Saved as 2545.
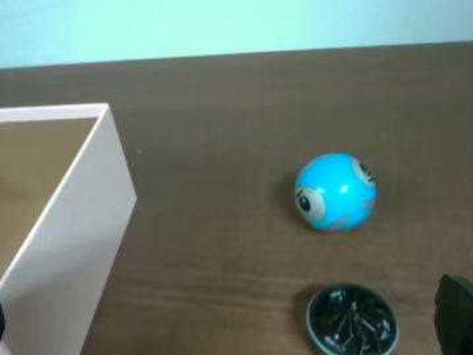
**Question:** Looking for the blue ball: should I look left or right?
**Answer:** right

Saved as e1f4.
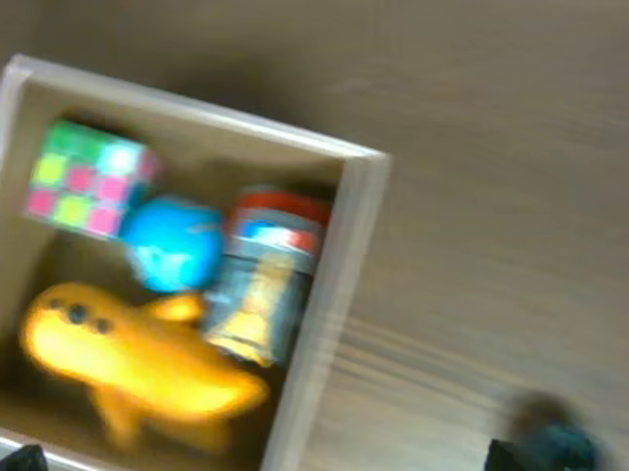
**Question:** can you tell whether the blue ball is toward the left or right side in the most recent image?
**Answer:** left

